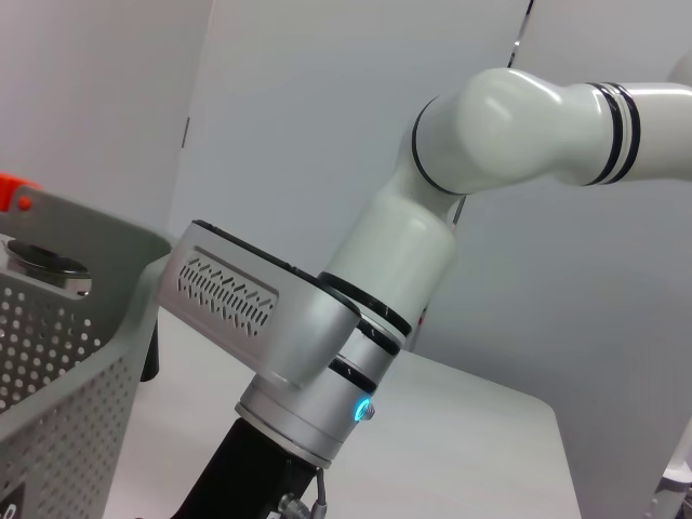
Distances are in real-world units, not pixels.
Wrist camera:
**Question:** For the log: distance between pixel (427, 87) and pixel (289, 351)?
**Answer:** ~26in

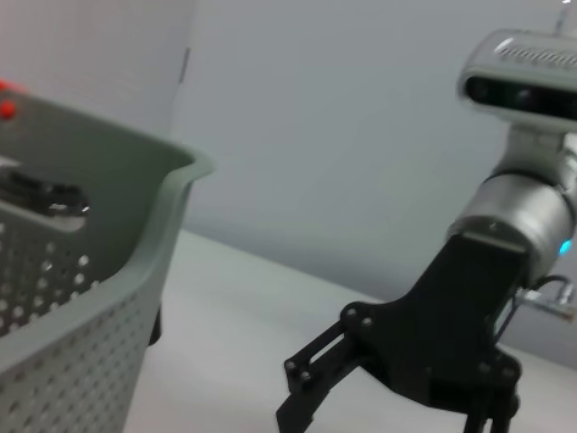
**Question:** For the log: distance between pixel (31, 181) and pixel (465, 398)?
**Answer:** ~12in

